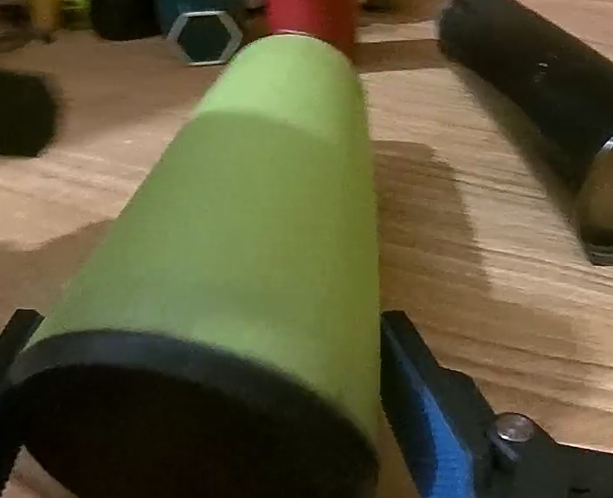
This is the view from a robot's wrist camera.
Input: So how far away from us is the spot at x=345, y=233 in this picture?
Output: The camera is 109 millimeters from the spot at x=345, y=233.
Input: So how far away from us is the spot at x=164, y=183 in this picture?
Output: The camera is 108 millimeters from the spot at x=164, y=183.
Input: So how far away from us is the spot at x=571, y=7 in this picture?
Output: The camera is 429 millimeters from the spot at x=571, y=7.
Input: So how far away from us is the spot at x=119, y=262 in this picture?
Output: The camera is 86 millimeters from the spot at x=119, y=262.
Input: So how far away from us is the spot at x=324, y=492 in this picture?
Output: The camera is 86 millimeters from the spot at x=324, y=492.
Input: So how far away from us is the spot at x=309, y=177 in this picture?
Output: The camera is 116 millimeters from the spot at x=309, y=177.
